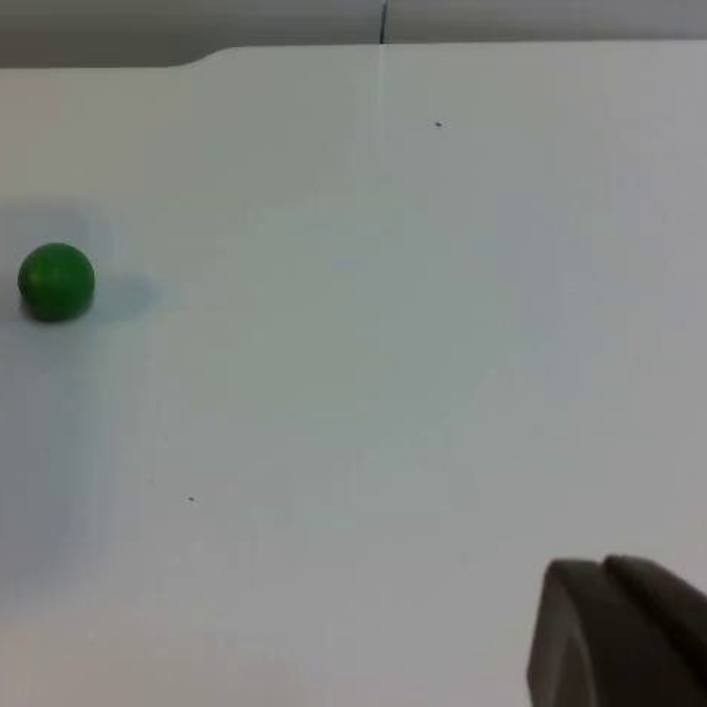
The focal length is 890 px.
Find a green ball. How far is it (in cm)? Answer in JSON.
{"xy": [58, 276], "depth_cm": 51.9}
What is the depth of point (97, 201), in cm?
62.0
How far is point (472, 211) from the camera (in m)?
0.61
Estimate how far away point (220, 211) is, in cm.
61.1
